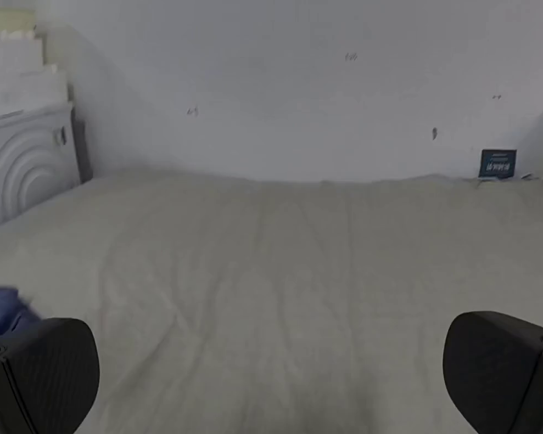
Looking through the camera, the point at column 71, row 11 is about 110.5 centimeters away.
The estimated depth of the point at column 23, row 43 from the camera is 88.2 centimeters.
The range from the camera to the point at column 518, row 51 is 86.5 centimeters.
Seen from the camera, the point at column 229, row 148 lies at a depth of 125.7 centimeters.
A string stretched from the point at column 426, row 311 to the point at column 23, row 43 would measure 160.8 centimeters.
